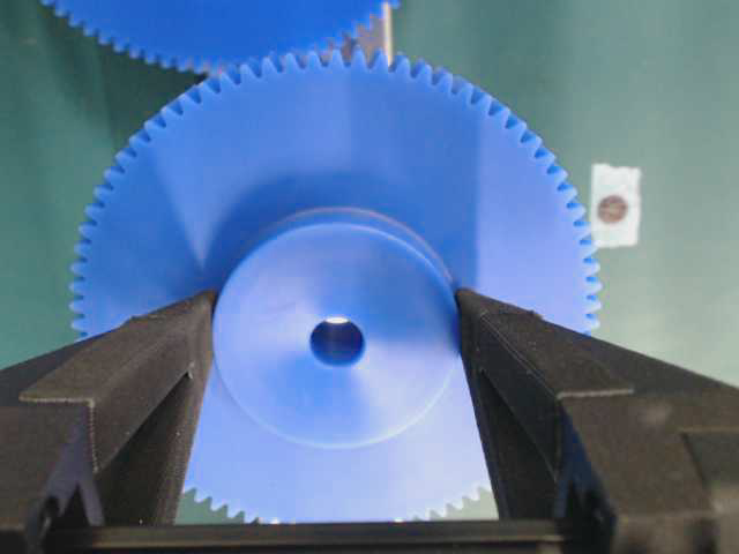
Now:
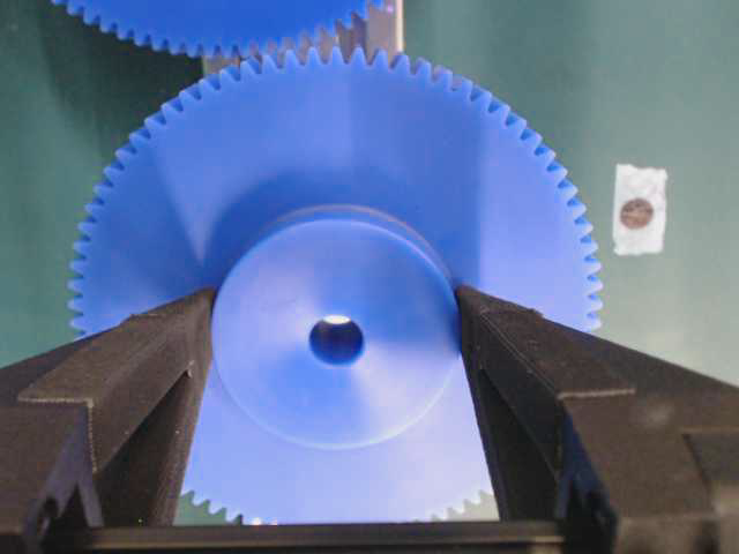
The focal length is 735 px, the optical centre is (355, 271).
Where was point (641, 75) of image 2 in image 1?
[614, 80]
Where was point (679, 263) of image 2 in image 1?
[653, 256]
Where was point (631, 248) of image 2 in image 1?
[607, 241]
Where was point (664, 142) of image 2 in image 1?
[636, 142]
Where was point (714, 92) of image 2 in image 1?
[681, 96]
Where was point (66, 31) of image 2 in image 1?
[79, 42]
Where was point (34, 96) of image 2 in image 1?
[48, 102]
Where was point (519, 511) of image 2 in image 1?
on the gripper
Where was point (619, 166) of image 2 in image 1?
[596, 166]
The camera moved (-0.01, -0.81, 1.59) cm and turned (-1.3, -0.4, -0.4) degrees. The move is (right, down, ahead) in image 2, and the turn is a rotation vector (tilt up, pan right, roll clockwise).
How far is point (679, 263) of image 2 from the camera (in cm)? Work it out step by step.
Same point in image 1: (653, 256)
Lens distortion: small
Without the rotation = (653, 256) rotated by (1.3, 0.4, 0.4) degrees = (659, 241)
Disparity in y = 241 - 263 = -22 px
Pixels from centre = 241 - 271 = -30 px
Depth = (focal length * move down - pixels from centre * move ahead) / disparity = (735 * (-0.81) - (-30) * 1.59) / (-22) = (-595.35 - (-47.7)) / (-22) = -547.65 / (-22) = 24.9 cm
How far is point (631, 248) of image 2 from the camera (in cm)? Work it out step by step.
Same point in image 1: (607, 241)
Lens distortion: small
Without the rotation = (607, 241) rotated by (1.3, 0.4, 0.4) degrees = (613, 226)
Disparity in y = 226 - 248 = -22 px
Pixels from centre = 226 - 271 = -45 px
Depth = (focal length * move down - pixels from centre * move ahead) / disparity = (735 * (-0.81) - (-45) * 1.59) / (-22) = (-595.35 - (-71.55)) / (-22) = -523.8 / (-22) = 23.8 cm
